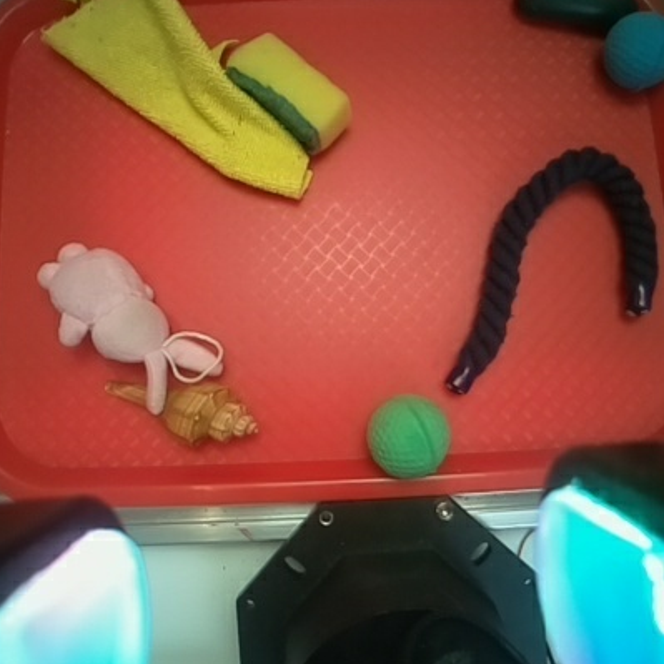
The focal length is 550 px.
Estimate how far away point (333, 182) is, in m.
0.30
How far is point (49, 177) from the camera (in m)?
0.30
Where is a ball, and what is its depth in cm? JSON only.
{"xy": [408, 435], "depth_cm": 26.7}
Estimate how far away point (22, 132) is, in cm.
30.1
